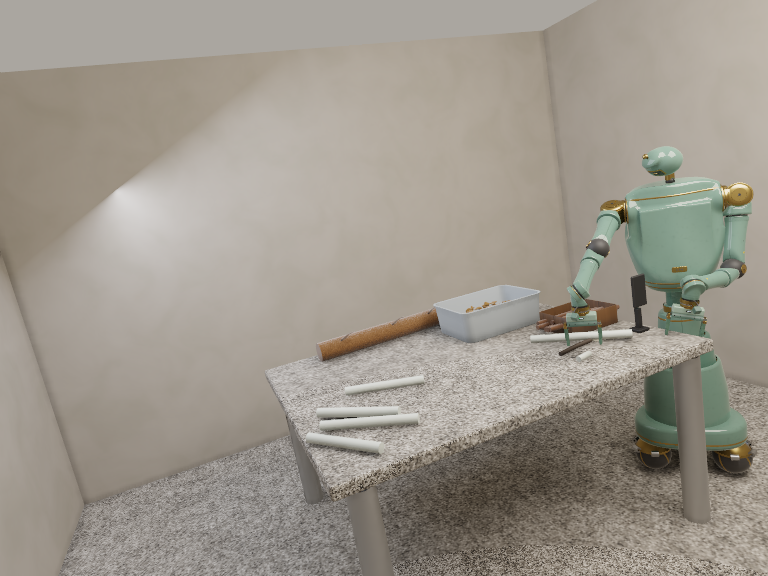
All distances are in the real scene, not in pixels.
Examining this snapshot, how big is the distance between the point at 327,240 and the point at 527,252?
68.31 inches

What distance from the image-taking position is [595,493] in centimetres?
238.3

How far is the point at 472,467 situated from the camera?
2783mm

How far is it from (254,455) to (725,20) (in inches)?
152.41

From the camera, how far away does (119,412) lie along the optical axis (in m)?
3.178

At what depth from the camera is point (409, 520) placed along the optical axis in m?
2.439

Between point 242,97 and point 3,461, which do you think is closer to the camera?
point 3,461

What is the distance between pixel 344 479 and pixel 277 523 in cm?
139.7

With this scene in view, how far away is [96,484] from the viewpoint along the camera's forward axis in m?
3.174

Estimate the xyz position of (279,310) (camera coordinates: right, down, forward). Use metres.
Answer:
(-0.730, 0.157, 3.482)

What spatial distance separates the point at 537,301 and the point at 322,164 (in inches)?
70.65

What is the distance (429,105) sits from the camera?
3.726 meters

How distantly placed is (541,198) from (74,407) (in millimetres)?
3732

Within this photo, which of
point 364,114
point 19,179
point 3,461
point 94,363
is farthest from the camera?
point 364,114

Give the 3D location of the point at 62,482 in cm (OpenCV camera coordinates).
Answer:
(-186.6, 112.9, 289.3)

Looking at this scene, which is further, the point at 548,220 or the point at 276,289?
the point at 548,220

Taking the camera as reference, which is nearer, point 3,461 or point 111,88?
point 3,461

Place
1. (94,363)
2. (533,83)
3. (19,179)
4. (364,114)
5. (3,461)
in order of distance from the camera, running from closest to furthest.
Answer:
(3,461) → (19,179) → (94,363) → (364,114) → (533,83)

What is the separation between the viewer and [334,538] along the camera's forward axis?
2.410m

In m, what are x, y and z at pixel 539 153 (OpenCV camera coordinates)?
(1.289, -1.115, 4.132)

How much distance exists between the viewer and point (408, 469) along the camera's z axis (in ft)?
4.990

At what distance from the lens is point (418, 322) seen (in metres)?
2.760

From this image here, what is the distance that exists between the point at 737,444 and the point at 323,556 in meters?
1.957
